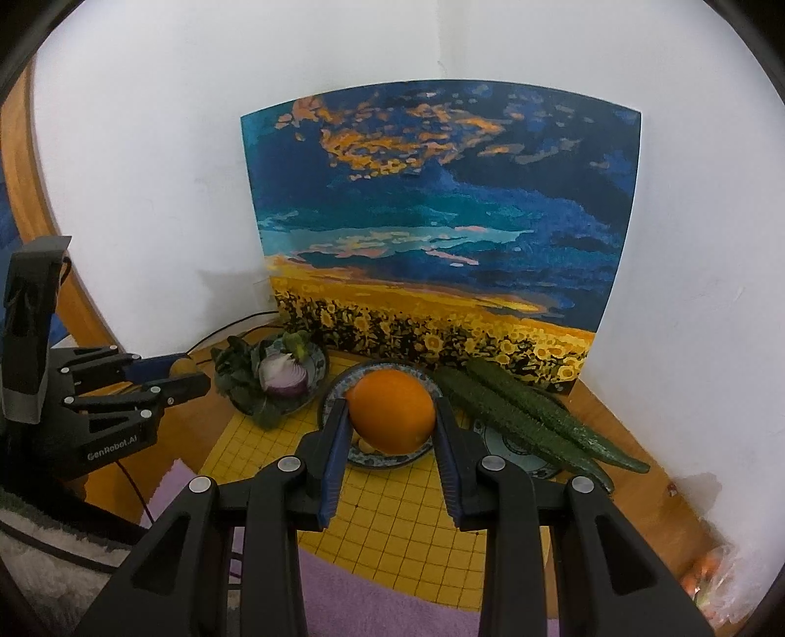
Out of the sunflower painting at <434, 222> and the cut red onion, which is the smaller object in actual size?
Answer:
The cut red onion.
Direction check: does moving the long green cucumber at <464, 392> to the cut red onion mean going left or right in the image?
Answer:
Left.
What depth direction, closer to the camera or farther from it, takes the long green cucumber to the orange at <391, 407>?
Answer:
Closer.
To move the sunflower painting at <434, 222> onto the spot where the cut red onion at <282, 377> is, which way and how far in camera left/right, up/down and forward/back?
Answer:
Left: 19.9 centimeters, down: 18.6 centimeters, forward: 7.0 centimeters.
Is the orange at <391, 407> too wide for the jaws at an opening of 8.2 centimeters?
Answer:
No.
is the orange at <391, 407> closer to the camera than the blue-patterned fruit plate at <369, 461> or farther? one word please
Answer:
Closer.
